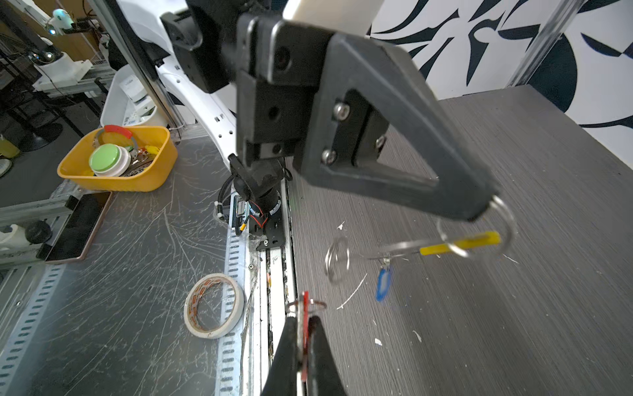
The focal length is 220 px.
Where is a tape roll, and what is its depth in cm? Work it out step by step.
Location: (212, 279)
Endpoints: (188, 294), (239, 318)
Size in the image = √((239 - 188)² + (318 - 294)²) = 56 px
Physical size ≈ 9.7 cm
Depth = focal length · physical size / size in the image = 220 · 9.7 / 56 = 38.1 cm
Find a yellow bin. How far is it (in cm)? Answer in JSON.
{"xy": [73, 168], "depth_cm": 53.1}
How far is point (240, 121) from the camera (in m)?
0.11
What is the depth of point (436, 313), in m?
0.35
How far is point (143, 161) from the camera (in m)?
0.57
